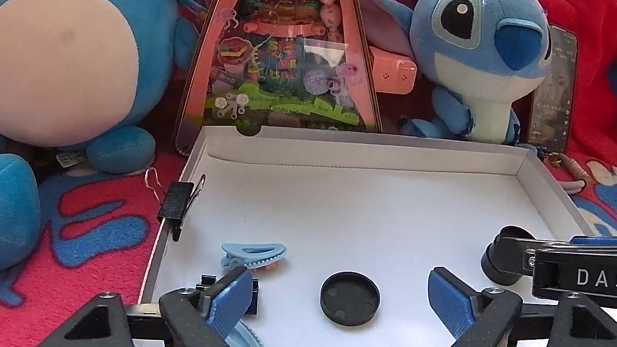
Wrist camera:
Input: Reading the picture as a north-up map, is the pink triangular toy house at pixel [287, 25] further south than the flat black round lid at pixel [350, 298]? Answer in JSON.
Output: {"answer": "no"}
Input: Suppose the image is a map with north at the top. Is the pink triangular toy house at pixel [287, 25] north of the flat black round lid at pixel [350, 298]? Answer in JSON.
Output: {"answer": "yes"}
